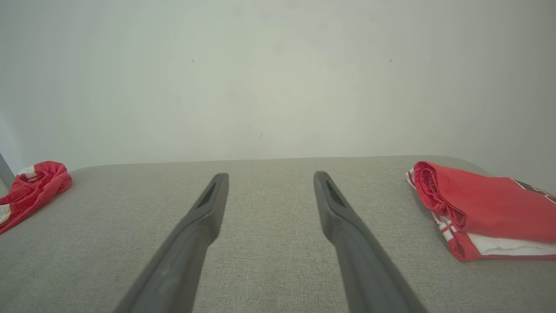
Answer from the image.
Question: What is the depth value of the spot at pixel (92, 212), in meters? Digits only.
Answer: 0.323

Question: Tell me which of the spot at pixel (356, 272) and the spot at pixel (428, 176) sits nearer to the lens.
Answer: spot at pixel (356, 272)

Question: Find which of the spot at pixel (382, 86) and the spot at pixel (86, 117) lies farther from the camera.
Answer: spot at pixel (86, 117)

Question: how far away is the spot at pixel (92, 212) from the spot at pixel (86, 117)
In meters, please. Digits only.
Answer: 0.606

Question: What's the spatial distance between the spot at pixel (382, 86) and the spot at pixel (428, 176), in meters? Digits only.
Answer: 0.348

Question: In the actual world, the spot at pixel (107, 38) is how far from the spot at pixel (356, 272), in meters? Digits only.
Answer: 0.858

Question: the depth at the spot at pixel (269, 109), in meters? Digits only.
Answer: 0.635

